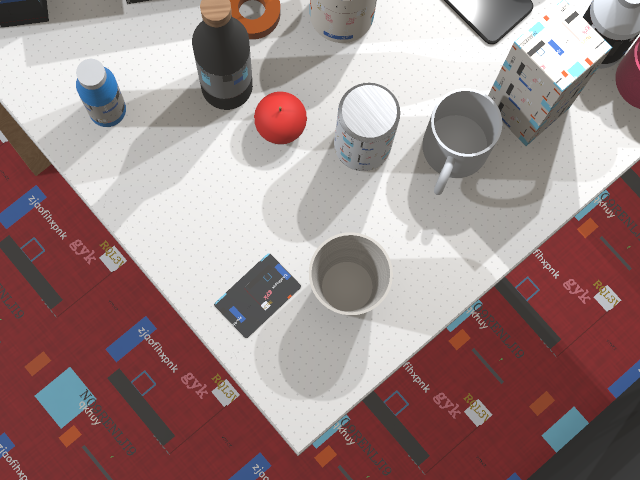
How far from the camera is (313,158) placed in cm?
141.6

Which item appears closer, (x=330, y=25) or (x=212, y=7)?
(x=212, y=7)

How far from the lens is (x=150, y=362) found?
2.268 m

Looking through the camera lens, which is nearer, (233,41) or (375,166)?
(233,41)

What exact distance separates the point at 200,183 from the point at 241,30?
206mm

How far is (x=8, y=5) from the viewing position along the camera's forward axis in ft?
4.537

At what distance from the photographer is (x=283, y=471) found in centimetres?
223.2

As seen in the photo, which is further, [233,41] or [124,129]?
[124,129]

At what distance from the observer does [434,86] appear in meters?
1.438

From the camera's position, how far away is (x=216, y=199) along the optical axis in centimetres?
140.3

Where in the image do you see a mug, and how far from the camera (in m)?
(461, 132), 1.423 m

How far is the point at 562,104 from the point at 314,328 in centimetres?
36.6

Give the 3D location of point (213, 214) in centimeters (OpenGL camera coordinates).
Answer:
(-12.0, 2.9, -139.9)

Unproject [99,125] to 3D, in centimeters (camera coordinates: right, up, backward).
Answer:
(-25.3, 13.1, -141.6)

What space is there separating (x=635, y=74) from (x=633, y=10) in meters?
0.084

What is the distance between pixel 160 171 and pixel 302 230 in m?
0.176

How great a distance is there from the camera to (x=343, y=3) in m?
1.327

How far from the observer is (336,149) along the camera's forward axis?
1.399m
